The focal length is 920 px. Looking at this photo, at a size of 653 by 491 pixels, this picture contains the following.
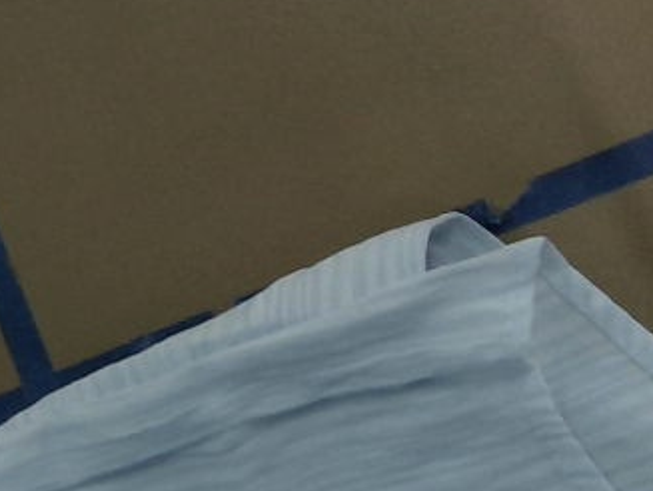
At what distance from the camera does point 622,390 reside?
22.5cm

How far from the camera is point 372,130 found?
0.23m

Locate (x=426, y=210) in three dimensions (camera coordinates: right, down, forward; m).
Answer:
(0.025, -0.009, 0.232)

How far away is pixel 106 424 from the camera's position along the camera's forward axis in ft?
0.75

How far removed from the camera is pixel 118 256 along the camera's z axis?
0.786 feet

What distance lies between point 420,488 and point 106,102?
126mm

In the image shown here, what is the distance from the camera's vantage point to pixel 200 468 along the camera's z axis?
229 mm

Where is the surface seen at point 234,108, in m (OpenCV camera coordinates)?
(-0.024, -0.035, 0.236)

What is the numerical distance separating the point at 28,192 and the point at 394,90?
10.0cm

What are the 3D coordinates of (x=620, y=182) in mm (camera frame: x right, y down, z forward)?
(71, -15, 226)

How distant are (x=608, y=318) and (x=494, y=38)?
7.3 centimetres

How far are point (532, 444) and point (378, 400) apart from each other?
38 mm

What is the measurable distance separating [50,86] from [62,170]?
0.02 meters

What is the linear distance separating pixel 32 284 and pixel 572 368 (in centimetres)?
13.9

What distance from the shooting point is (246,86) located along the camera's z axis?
236mm

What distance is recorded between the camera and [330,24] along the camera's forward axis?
9.19 inches

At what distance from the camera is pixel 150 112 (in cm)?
23.8

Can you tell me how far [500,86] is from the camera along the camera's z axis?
0.23 metres
